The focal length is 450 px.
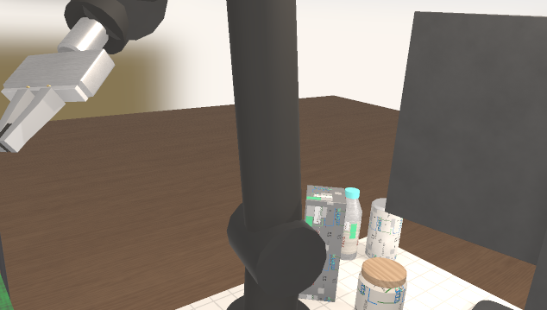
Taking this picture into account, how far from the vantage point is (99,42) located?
0.563m

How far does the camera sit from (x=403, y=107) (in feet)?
2.518

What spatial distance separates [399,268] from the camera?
2.268ft

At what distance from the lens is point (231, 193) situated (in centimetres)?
291.4

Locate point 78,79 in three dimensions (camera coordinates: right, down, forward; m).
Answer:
(-0.210, -0.082, 0.484)

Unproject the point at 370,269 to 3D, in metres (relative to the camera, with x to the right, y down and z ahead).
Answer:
(0.148, 0.175, 0.681)

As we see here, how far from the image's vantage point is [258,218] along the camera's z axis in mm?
600

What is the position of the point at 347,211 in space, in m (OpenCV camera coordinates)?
(0.149, 0.114, 0.908)

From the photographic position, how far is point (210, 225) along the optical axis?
2.458 m

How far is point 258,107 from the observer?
0.544 m

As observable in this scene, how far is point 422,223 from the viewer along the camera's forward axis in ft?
2.567

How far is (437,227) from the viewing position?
0.765m
